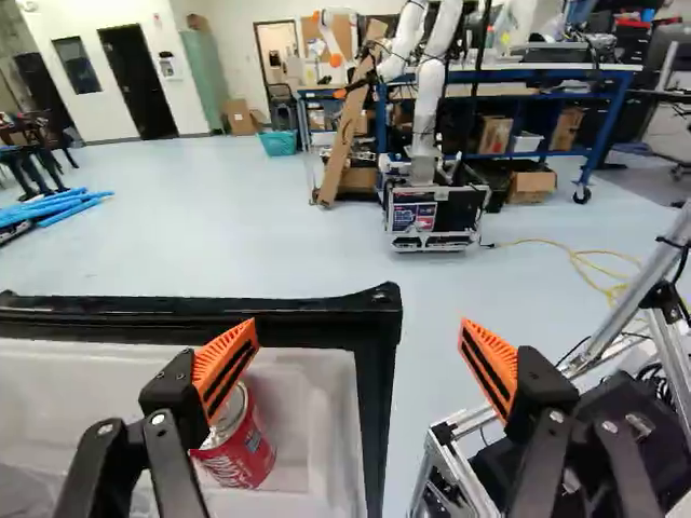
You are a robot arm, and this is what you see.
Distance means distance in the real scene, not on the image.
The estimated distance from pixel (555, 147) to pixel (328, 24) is 3.88 meters.
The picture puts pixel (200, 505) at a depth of 0.08 meters.
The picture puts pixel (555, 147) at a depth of 2.07 meters.
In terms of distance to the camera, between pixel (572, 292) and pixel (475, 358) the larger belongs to pixel (572, 292).
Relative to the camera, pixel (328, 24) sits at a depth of 3.88 meters.
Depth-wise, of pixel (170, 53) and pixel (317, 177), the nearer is pixel (317, 177).
